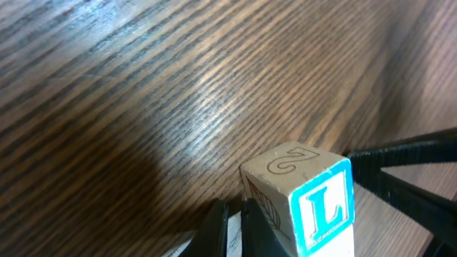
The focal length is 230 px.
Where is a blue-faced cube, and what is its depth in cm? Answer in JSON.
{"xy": [297, 177], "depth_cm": 8.0}
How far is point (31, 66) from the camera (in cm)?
6.0
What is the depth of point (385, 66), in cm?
13.4
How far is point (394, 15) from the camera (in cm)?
13.0
